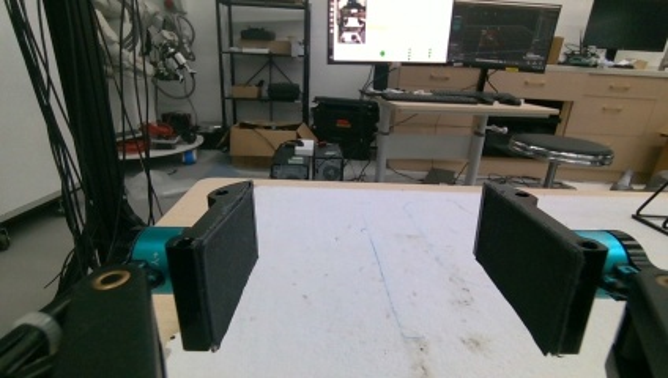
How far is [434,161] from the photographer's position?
8.686 feet

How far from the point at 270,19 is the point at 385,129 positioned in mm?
1793

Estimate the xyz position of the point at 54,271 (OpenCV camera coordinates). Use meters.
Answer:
(-1.086, 0.322, 1.315)

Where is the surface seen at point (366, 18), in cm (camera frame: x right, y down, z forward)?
(15.0, -79.9, 159.4)

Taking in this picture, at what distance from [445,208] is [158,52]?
2723mm

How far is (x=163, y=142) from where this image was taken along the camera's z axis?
8.261 ft

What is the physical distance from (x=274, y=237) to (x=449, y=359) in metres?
0.185

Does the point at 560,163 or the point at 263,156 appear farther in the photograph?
the point at 263,156

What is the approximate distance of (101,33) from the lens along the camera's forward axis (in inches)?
78.33

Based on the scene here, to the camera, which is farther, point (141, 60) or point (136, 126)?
point (136, 126)

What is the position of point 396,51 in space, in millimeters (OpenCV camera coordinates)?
(303, -674, 1670)

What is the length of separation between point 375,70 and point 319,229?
63.74 inches

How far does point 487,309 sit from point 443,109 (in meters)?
1.317

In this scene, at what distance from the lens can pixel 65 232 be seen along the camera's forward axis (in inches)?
62.69

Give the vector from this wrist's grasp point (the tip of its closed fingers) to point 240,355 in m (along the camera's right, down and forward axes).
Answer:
(-0.063, 0.087, 0.080)

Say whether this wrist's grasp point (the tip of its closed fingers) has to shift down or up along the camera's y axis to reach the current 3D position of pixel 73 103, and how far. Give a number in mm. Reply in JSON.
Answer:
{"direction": "up", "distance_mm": 252}

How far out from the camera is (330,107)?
276.2 centimetres

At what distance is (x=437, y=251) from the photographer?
31.1 cm

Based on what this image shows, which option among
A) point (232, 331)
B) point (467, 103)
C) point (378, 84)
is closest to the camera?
point (232, 331)

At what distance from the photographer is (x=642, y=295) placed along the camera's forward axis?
6.0 centimetres

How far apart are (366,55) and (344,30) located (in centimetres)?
15.6

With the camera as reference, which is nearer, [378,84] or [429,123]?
[378,84]

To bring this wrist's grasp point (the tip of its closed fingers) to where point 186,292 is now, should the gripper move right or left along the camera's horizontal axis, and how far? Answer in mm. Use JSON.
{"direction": "left", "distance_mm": 41}

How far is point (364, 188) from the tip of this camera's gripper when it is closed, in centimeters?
35.9

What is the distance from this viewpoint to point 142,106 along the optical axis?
2.581 metres

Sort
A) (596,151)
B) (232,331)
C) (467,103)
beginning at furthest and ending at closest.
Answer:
(467,103) > (596,151) > (232,331)

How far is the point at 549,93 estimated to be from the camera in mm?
2437
